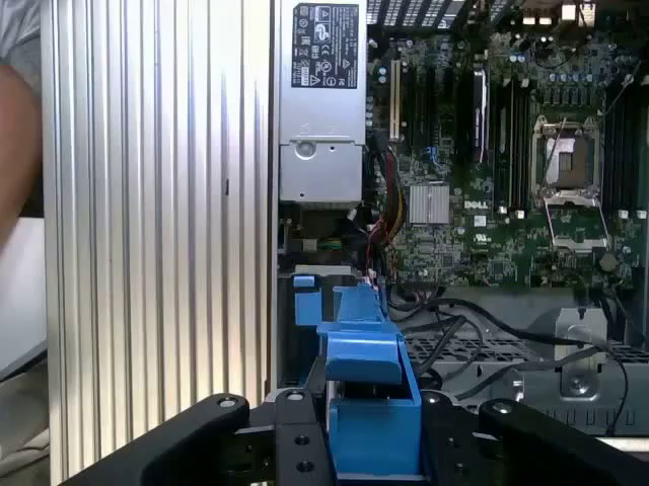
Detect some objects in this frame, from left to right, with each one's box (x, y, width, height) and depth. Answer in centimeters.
1. silver power supply: [279, 0, 87, 207], 30.5 cm
2. green motherboard: [367, 34, 279, 254], 45.9 cm
3. black cable: [388, 301, 33, 11], 45.7 cm
4. black cable: [400, 315, 57, 21], 46.4 cm
5. black cable: [428, 298, 161, 48], 38.4 cm
6. black cable: [456, 347, 143, 54], 36.3 cm
7. black cable: [597, 295, 27, 45], 45.9 cm

